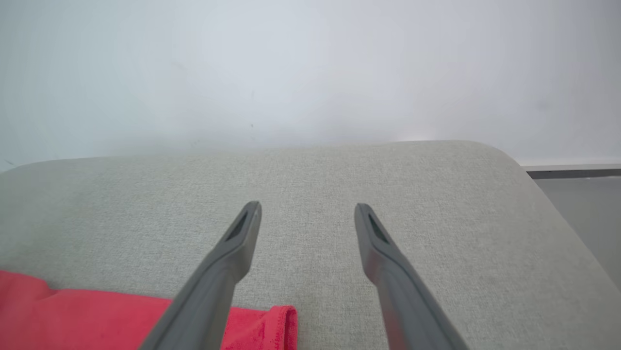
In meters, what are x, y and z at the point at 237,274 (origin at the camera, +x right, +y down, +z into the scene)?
(-0.024, 0.034, 0.081)

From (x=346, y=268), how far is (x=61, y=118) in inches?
36.82

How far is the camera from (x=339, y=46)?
497mm

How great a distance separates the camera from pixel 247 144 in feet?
2.321

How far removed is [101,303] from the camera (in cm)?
21.9

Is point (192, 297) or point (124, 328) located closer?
point (192, 297)

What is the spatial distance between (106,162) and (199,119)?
26.1cm

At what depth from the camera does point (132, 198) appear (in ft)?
1.131

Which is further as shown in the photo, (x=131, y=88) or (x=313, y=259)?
(x=131, y=88)

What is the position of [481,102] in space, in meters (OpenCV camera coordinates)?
(0.414, -0.172, 0.557)

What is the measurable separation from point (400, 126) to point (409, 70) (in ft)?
0.484

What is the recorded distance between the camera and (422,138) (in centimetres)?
64.2

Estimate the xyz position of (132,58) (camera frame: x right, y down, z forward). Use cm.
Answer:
(-41.0, -27.3, 54.5)

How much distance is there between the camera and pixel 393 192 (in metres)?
0.308

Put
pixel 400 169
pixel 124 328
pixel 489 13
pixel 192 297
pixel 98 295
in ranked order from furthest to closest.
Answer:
pixel 489 13 > pixel 400 169 > pixel 98 295 > pixel 124 328 > pixel 192 297

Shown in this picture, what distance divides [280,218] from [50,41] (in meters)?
0.719

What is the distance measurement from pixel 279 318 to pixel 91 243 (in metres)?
0.265

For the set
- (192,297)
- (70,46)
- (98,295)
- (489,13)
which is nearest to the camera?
(192,297)

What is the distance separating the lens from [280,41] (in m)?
0.499

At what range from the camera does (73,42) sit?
1.723 ft

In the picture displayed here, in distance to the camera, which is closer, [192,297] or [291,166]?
[192,297]

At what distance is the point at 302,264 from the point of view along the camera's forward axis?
0.810 feet

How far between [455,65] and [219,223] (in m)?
0.560
